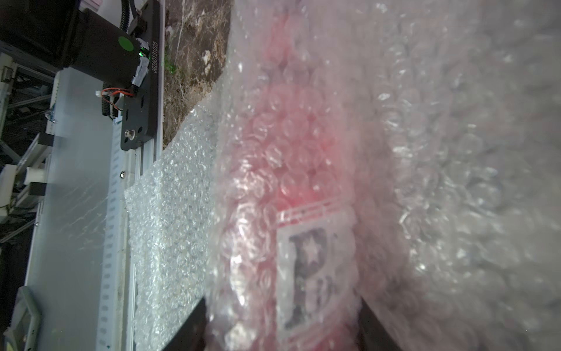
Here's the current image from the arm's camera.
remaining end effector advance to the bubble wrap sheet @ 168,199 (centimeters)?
about 10 centimeters

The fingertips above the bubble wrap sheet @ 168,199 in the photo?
no

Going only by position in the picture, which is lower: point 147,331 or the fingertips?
point 147,331

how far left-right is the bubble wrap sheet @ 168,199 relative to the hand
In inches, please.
left 4 inches

